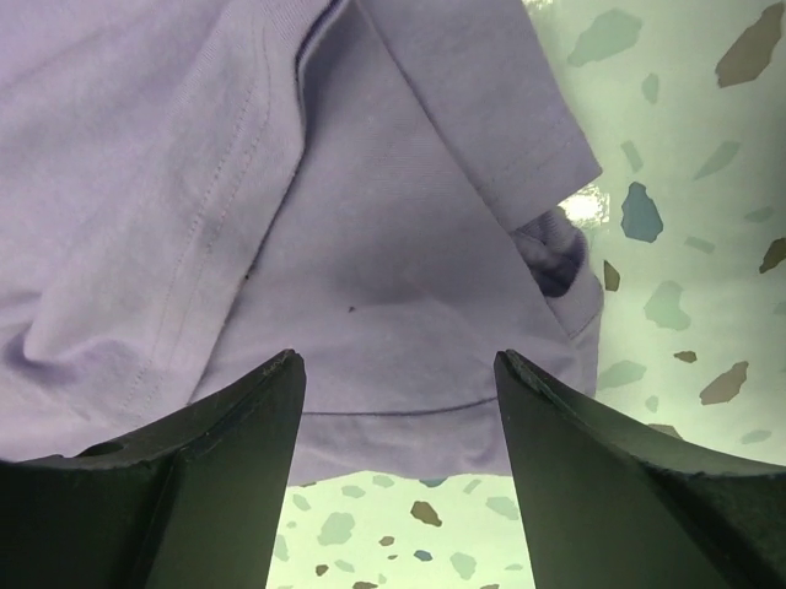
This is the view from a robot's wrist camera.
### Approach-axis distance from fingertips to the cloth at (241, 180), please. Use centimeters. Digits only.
4.7

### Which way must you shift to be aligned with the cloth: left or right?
left

